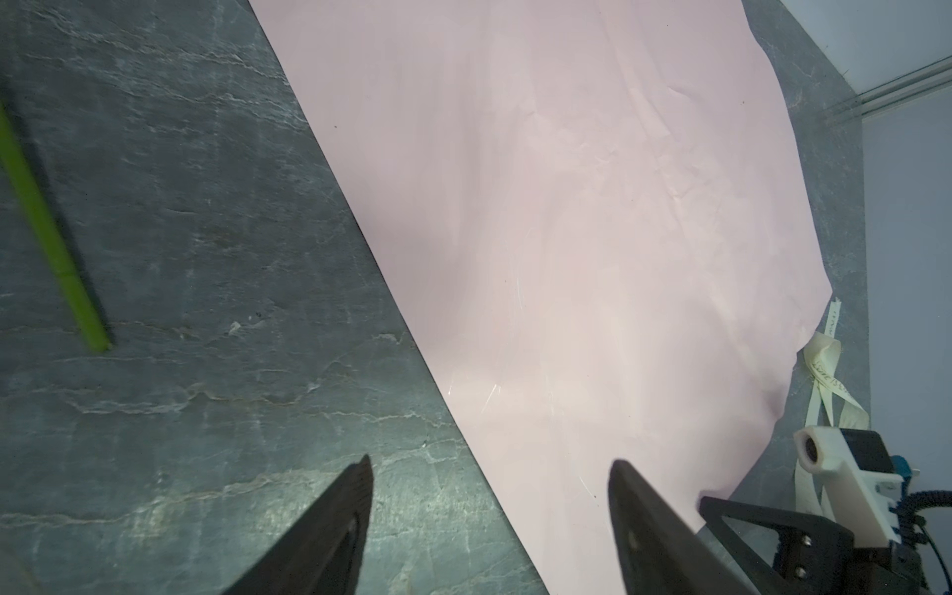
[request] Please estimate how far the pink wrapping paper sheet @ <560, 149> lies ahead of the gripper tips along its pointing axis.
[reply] 20.7 cm
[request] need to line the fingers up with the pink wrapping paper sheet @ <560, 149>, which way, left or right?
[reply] Right
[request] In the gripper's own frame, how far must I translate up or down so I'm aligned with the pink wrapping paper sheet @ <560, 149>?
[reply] 6.4 cm up
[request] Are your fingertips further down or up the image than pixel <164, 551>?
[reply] Up
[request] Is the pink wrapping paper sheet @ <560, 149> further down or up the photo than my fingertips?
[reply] Up
